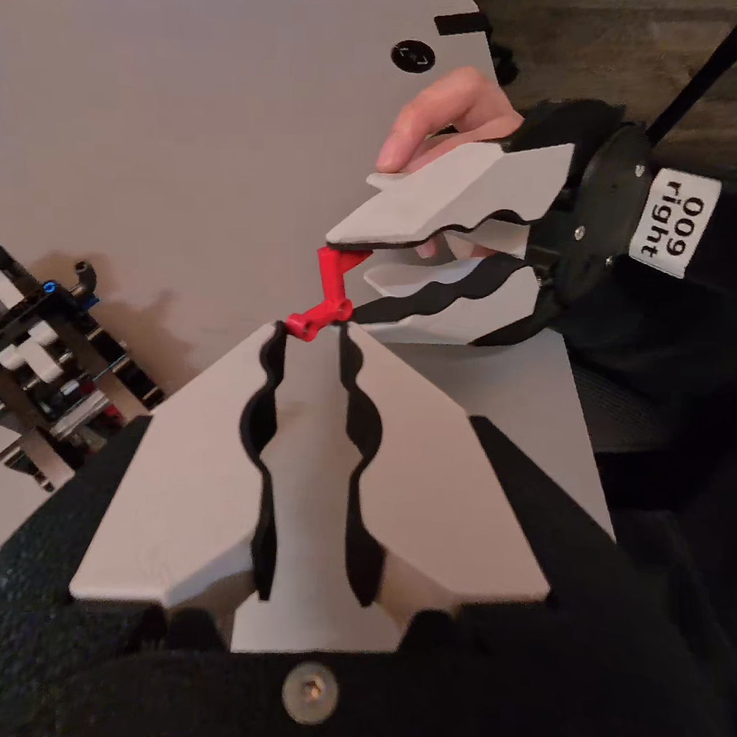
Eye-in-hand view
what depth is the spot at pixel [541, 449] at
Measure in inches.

11.2

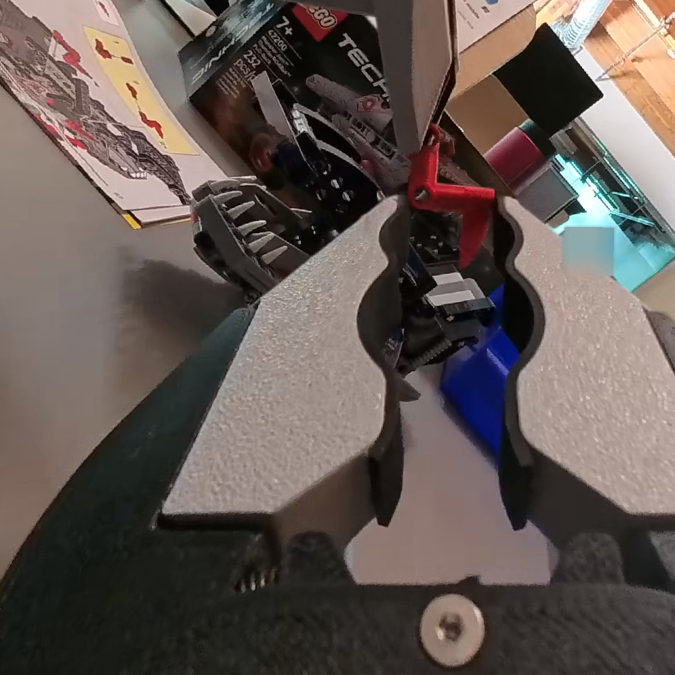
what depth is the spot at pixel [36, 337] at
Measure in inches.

7.4

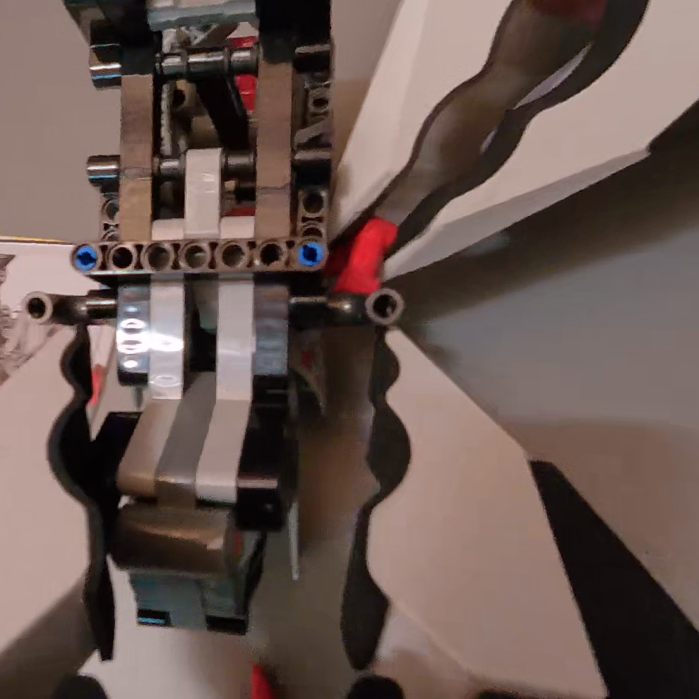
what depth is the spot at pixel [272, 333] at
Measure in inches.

4.8

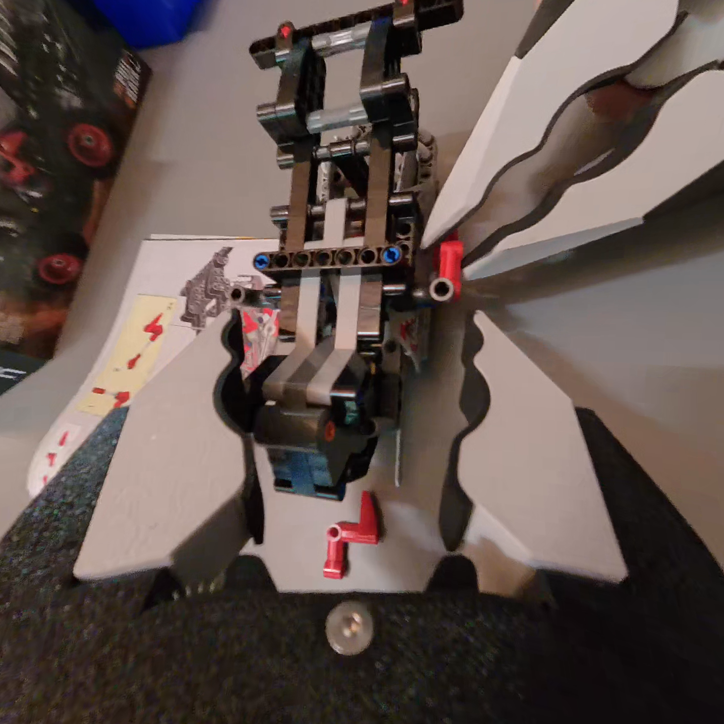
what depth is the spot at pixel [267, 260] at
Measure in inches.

5.6

